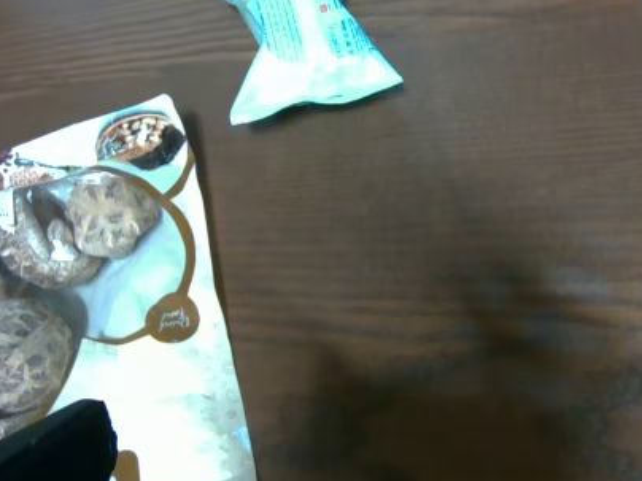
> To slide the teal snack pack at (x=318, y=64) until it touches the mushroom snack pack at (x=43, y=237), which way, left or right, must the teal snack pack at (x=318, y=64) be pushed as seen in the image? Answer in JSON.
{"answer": "left"}
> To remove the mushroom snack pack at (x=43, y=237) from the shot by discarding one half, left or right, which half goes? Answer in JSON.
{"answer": "left"}
